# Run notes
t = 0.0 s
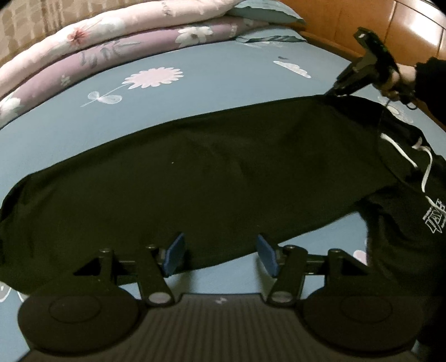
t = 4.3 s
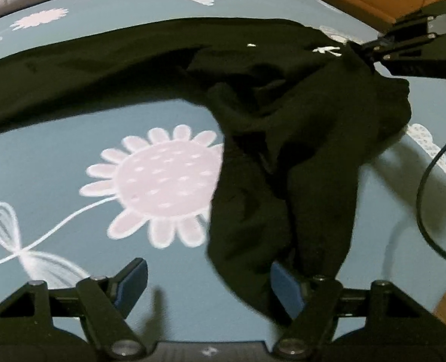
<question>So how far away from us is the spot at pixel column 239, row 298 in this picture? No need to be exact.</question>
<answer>18 cm</answer>
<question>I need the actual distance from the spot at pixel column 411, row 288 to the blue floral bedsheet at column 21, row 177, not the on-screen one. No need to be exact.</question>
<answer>36 cm</answer>
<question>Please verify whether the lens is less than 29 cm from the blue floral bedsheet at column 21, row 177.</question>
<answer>yes</answer>
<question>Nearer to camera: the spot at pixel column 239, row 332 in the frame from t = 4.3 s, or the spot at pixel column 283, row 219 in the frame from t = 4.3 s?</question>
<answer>the spot at pixel column 239, row 332 in the frame from t = 4.3 s</answer>
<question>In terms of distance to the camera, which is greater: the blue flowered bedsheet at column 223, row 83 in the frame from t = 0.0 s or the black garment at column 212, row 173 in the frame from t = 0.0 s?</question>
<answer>the blue flowered bedsheet</answer>
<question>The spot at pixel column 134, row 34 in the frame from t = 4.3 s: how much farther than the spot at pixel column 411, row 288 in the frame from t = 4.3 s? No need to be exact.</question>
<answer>20 cm</answer>
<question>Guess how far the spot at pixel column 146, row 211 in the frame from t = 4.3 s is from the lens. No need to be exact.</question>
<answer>21 cm</answer>
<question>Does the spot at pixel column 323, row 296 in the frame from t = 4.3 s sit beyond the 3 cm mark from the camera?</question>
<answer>yes</answer>
